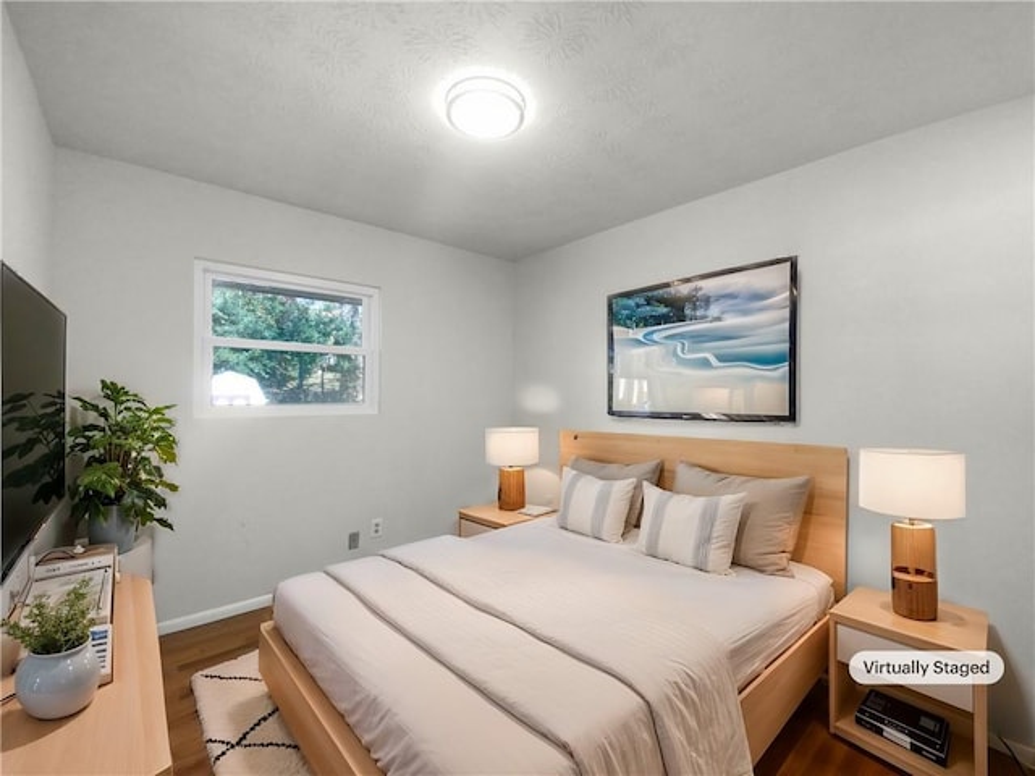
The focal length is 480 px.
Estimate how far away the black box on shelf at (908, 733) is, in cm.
183.5
